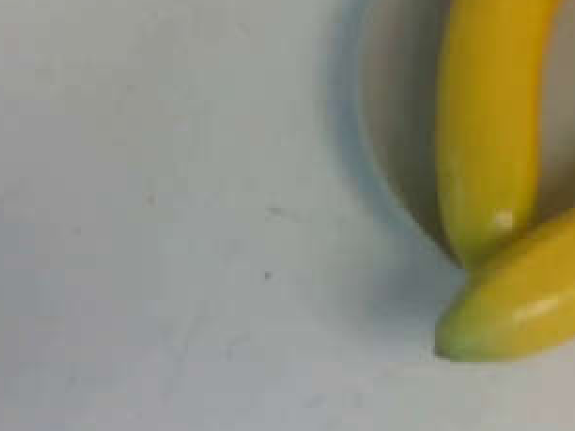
Say how far the surface at column 220, row 285 is from the surface at column 306, row 122. (in metres) 0.069
Say how far the surface at column 525, row 326 is from the surface at column 189, row 108. (in metres) 0.170
Say how far the surface at column 500, row 347 is from the surface at column 264, row 68. (in metres) 0.159
The surface at column 189, row 108 or the surface at column 525, row 326, which one's closer? surface at column 525, row 326
From the viewpoint of this shot, is the surface at column 220, row 285 under 0.17 m away? no
